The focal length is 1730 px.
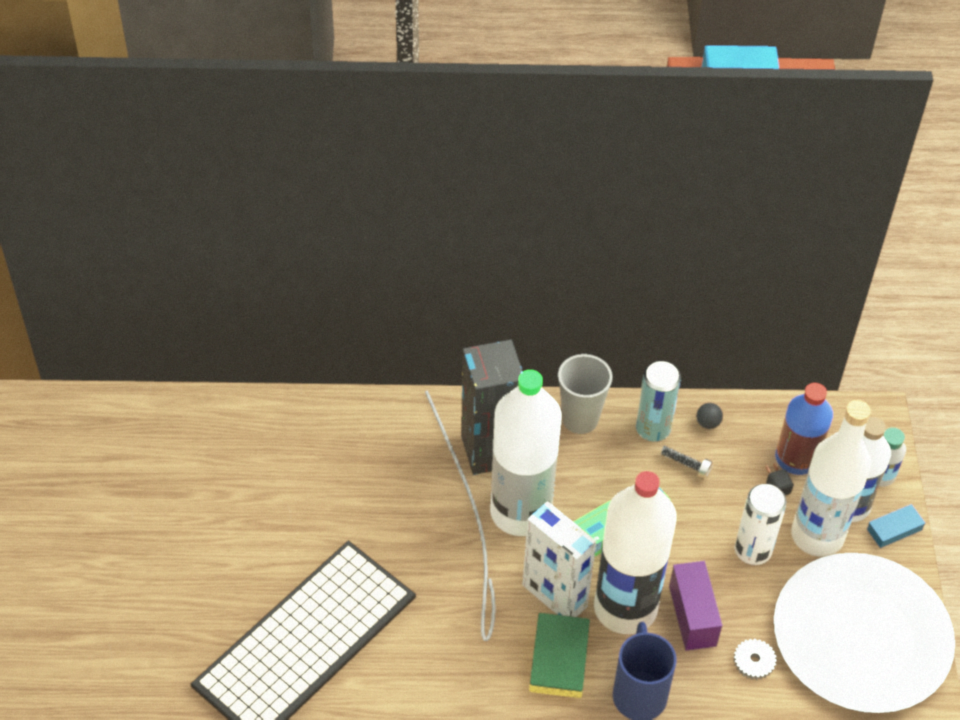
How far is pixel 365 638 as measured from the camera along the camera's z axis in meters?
2.344

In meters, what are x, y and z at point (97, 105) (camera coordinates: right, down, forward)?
(-0.570, -0.379, 2.584)

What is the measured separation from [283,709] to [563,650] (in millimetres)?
380

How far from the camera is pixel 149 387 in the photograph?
8.570ft

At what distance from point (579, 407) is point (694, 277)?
0.485 meters

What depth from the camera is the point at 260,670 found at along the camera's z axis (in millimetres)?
2308

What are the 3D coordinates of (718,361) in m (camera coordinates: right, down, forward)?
(0.423, 0.003, 3.075)

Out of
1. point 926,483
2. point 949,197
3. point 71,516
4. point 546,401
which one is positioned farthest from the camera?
point 949,197

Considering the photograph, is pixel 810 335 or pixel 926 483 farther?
pixel 926 483

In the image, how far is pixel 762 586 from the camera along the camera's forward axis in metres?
2.423

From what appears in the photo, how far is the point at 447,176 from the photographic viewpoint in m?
2.703

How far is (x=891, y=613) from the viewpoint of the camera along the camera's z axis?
2396mm

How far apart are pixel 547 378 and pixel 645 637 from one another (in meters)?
0.923

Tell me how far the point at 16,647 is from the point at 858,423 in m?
1.160

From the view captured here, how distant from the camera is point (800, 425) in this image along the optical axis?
2452mm

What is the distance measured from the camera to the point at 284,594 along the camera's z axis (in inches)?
94.45

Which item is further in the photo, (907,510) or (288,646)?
(907,510)
